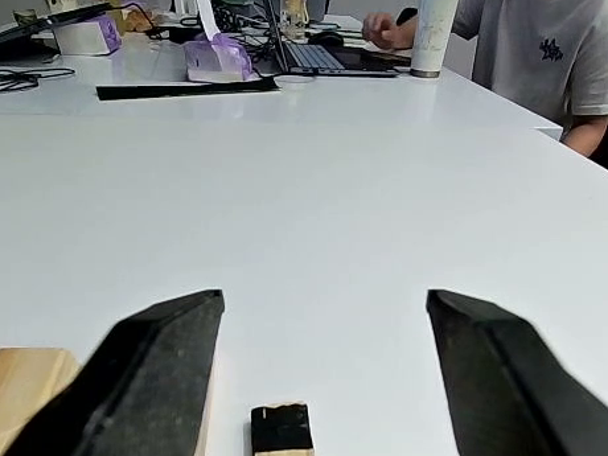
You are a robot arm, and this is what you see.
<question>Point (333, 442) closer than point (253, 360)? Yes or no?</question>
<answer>Yes</answer>
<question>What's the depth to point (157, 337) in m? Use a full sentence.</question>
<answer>The depth of point (157, 337) is 0.070 m.</answer>
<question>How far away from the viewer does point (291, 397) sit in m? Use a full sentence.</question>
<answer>In this image, the depth of point (291, 397) is roughly 0.182 m.</answer>
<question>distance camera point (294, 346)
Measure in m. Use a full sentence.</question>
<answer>The distance from the camera to point (294, 346) is 0.212 m.</answer>
